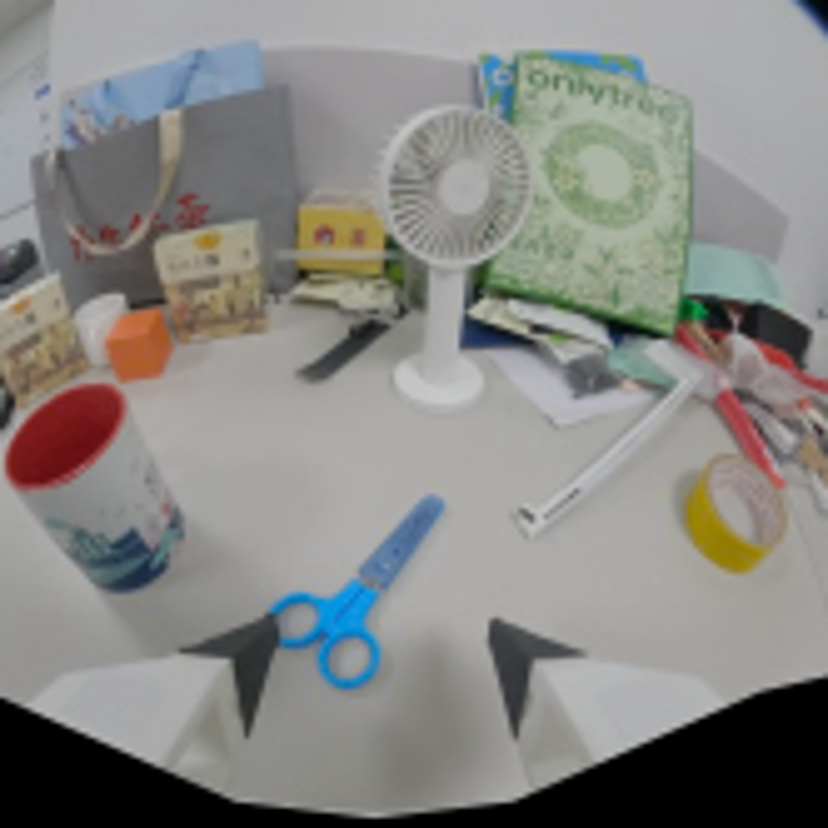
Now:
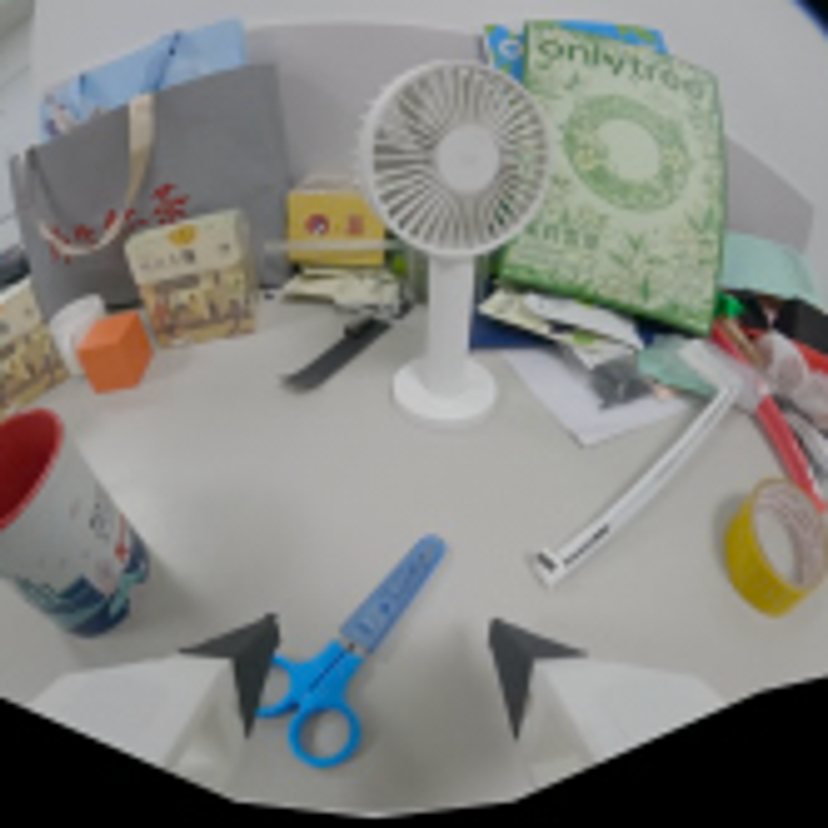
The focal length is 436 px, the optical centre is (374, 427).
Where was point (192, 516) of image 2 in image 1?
[223, 483]
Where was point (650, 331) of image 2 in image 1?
[620, 333]
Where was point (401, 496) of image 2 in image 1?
[405, 465]
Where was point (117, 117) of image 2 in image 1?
[148, 128]
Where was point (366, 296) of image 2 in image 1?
[367, 301]
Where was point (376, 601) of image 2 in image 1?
[388, 546]
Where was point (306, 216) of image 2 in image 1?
[315, 228]
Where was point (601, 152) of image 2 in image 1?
[578, 174]
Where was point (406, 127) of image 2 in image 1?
[416, 161]
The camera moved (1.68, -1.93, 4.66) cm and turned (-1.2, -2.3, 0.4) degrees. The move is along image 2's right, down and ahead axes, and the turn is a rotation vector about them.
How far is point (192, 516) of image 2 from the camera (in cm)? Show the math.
Same point in image 1: (223, 483)
Lens distortion: too large to triangulate
Depth ≈ 23.4 cm
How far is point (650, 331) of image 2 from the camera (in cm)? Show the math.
Same point in image 1: (620, 333)
Lens distortion: too large to triangulate
Depth ≈ 34.0 cm
